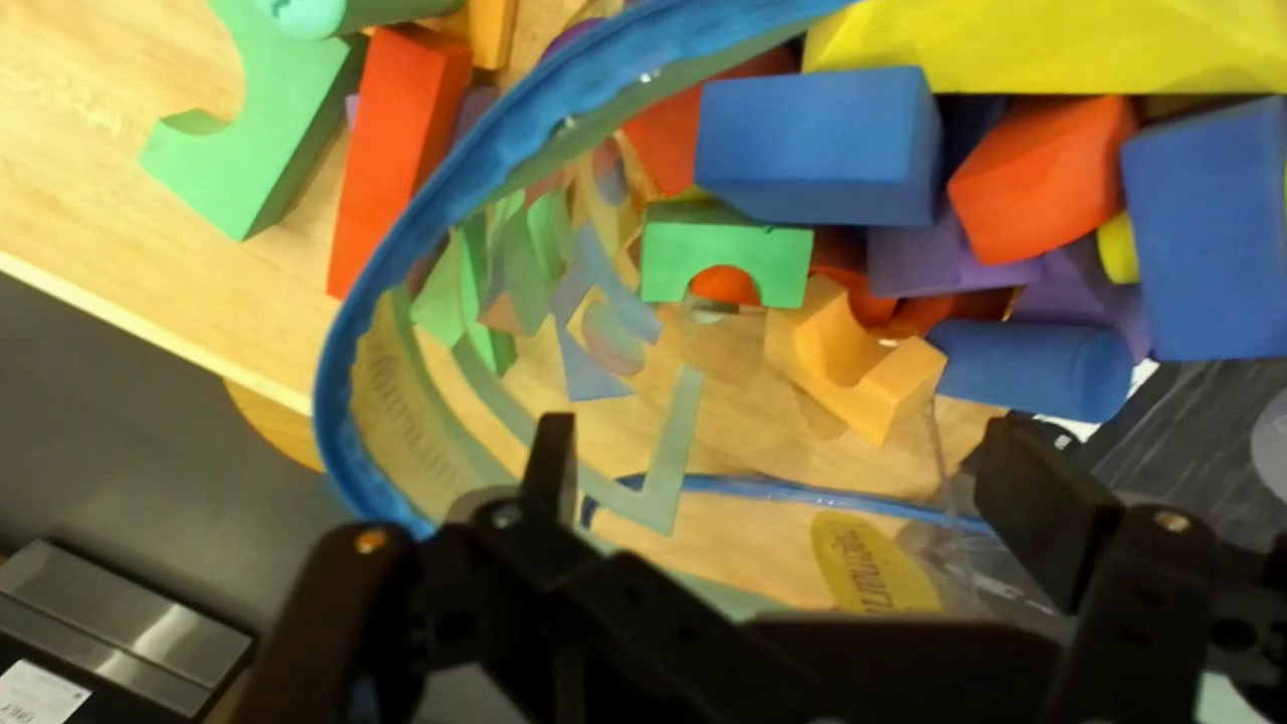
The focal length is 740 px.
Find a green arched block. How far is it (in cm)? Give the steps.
Position in the image: (729, 246)
Edges: (639, 248), (811, 256)
Span in pixels = √((811 − 639)² + (256 − 248)²) = 172 px
Real span ≈ 8.0 cm
Depth = focal length × real span ÷ span in pixels = 740 × 8.0 ÷ 172 = 34.4 cm
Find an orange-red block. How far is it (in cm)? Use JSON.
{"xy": [1046, 182], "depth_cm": 24.6}
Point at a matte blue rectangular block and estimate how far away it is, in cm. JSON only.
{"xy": [817, 145], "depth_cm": 24.9}
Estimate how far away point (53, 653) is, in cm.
208.2
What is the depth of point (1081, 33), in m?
0.226
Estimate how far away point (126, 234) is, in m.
0.510
